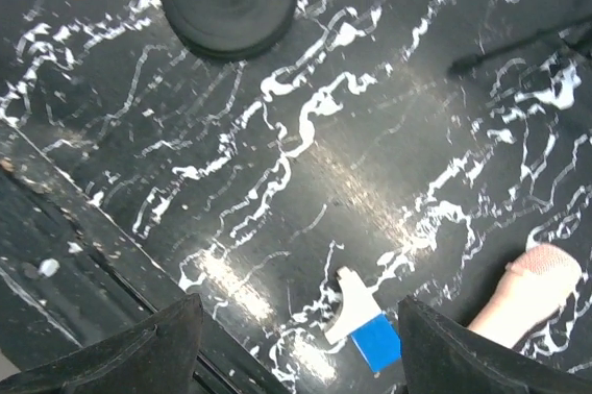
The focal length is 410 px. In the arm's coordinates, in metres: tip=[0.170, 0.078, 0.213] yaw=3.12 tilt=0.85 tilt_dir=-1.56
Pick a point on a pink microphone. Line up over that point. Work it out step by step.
Pink microphone: pixel (537, 282)
Where the gripper would land: (307, 270)
Offset right in the image ≈ 0.175 m
Offset up in the image ≈ -0.006 m
Image right, in the arm's axes = (cos(yaw), sin(yaw)) = (cos(3.12), sin(3.12)) = (-1.000, 0.022)
Image up, in the arm's axes = (-sin(yaw), cos(yaw)) = (-0.022, -1.000)
Move = offset right * image right + offset up * image up = 0.175 * (-1.000, 0.022) + (-0.006) * (-0.022, -1.000) = (-0.175, 0.010) m
New position = tip + move = (0.170, 0.078) + (-0.175, 0.010) = (-0.005, 0.088) m
Distance to move = sqrt((-0.175)^2 + 0.010^2) = 0.175 m
Lined up to begin with (within 0.02 m)? 0.175 >= 0.02, so no
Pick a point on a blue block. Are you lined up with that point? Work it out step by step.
Blue block: pixel (377, 340)
Where the gripper would land: (307, 270)
Offset right in the image ≈ 0.056 m
Offset up in the image ≈ -0.053 m
Image right, in the arm's axes = (cos(yaw), sin(yaw)) = (cos(3.12), sin(3.12)) = (-1.000, 0.022)
Image up, in the arm's axes = (-sin(yaw), cos(yaw)) = (-0.022, -1.000)
Move = offset right * image right + offset up * image up = 0.056 * (-1.000, 0.022) + (-0.053) * (-0.022, -1.000) = (-0.055, 0.054) m
New position = tip + move = (0.170, 0.078) + (-0.055, 0.054) = (0.115, 0.132) m
Distance to move = sqrt((-0.055)^2 + 0.054^2) = 0.077 m
Lined up (within 0.02 m)? 0.077 >= 0.02, so no
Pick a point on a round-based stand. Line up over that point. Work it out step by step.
Round-based stand: pixel (226, 28)
Where the gripper would land: (307, 270)
Offset right in the image ≈ -0.069 m
Offset up in the image ≈ 0.204 m
Image right, in the arm's axes = (cos(yaw), sin(yaw)) = (cos(3.12), sin(3.12)) = (-1.000, 0.022)
Image up, in the arm's axes = (-sin(yaw), cos(yaw)) = (-0.022, -1.000)
Move = offset right * image right + offset up * image up = -0.069 * (-1.000, 0.022) + 0.204 * (-0.022, -1.000) = (0.065, -0.206) m
New position = tip + move = (0.170, 0.078) + (0.065, -0.206) = (0.235, -0.128) m
Distance to move = sqrt(0.065^2 + (-0.206)^2) = 0.216 m
Lined up to begin with (within 0.02 m)? 0.216 >= 0.02, so no
